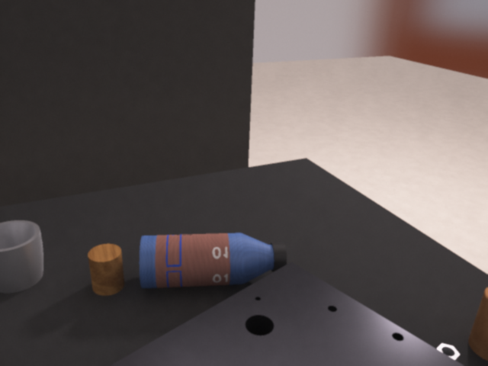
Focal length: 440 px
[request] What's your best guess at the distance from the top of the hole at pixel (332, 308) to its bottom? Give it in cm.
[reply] 0.4 cm
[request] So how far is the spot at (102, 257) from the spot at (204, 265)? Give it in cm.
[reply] 10.0 cm
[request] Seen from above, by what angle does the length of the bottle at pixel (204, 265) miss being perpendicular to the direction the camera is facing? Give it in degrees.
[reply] 6°
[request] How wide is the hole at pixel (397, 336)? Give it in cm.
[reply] 0.9 cm
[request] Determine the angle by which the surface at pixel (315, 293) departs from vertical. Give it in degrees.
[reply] 90°
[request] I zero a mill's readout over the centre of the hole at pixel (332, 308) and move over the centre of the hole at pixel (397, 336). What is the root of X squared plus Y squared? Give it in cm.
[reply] 5.5 cm
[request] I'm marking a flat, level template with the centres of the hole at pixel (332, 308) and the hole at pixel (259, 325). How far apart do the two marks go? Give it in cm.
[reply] 6.5 cm
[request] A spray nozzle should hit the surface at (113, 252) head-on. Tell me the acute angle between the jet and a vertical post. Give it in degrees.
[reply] 0°
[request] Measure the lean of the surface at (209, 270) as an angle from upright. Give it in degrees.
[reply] 12°
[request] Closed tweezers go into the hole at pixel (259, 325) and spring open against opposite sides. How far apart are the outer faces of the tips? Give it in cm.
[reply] 2.3 cm
